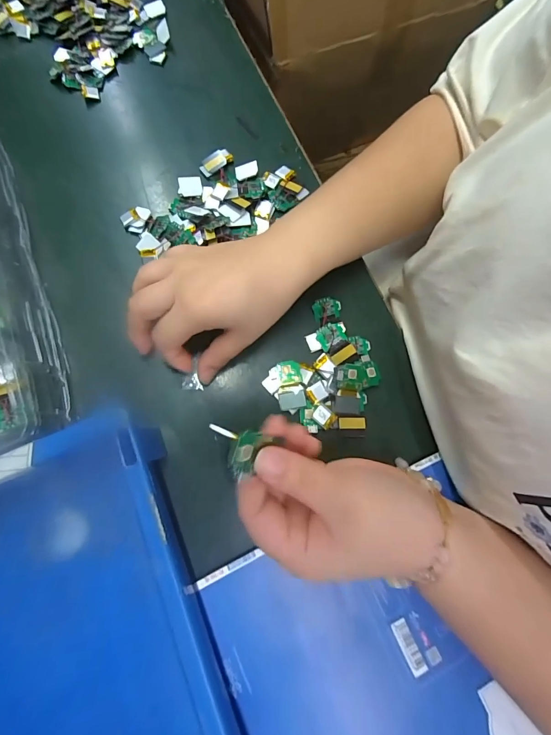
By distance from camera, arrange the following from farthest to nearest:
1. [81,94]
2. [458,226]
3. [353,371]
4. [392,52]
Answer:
1. [392,52]
2. [81,94]
3. [353,371]
4. [458,226]

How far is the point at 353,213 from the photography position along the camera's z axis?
27.0cm

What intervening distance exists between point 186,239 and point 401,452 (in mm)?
253

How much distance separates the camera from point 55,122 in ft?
1.118

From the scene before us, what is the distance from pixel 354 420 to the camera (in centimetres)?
30.1

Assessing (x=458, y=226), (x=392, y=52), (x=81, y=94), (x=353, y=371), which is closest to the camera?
(x=458, y=226)

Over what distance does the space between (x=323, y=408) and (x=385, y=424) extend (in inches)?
2.23

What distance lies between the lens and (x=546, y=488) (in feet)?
0.633

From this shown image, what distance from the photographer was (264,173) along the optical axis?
0.332 meters

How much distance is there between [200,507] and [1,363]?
18.8 cm

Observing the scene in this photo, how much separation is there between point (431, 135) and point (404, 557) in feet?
1.002

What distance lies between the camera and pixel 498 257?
0.200m

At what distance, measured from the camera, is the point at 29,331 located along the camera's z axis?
0.249 meters

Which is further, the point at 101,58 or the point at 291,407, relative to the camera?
the point at 101,58

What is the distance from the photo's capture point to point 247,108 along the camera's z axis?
35.4cm

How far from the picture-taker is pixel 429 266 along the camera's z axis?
26.1cm

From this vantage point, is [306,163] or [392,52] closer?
[306,163]

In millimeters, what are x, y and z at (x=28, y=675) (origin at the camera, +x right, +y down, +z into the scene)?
(-166, 201, 255)

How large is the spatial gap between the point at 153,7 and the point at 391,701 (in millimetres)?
679

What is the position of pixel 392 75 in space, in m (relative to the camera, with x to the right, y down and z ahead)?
(0.169, -0.430, 0.487)

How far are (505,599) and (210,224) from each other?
0.326 meters

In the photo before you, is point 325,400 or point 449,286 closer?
point 449,286

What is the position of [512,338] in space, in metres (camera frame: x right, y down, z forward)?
(0.130, -0.019, 0.209)
